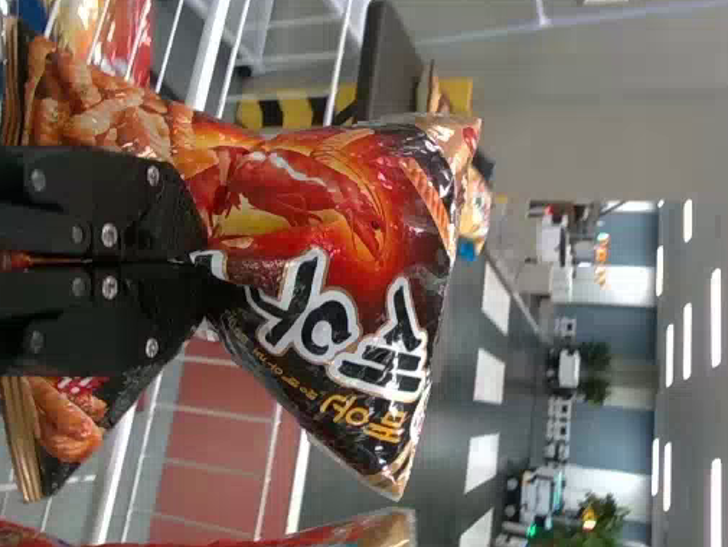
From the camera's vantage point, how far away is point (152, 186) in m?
0.140

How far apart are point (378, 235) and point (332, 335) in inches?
1.20

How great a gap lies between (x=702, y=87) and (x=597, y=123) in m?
0.288

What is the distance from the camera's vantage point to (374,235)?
15.9cm

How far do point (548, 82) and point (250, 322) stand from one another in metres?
1.583

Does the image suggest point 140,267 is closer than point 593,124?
Yes

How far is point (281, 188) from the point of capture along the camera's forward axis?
0.162 m

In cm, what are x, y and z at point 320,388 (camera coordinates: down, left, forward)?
(3.2, 1.2, 16.2)

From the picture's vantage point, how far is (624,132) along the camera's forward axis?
1.606m

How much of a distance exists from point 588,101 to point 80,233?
1636 millimetres

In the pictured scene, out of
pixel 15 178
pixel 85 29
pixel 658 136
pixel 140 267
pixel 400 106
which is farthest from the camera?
pixel 658 136

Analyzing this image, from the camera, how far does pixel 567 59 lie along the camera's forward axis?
57.89 inches

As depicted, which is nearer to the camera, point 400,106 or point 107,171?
point 107,171

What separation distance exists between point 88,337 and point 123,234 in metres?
0.024

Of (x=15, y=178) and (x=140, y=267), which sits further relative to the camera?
(x=140, y=267)

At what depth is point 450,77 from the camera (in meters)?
1.642

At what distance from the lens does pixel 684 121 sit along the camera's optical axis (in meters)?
1.512

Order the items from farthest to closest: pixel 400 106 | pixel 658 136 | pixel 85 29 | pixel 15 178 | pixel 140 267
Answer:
pixel 658 136
pixel 400 106
pixel 85 29
pixel 140 267
pixel 15 178

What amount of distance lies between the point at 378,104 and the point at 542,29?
61.0 centimetres

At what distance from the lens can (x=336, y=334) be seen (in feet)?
0.519

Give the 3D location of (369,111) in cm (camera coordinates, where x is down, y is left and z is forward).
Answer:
(-32.1, -1.2, 111.7)

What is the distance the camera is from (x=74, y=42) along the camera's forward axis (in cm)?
30.9

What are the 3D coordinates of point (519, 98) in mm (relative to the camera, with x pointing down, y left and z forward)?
(-508, -452, 1610)
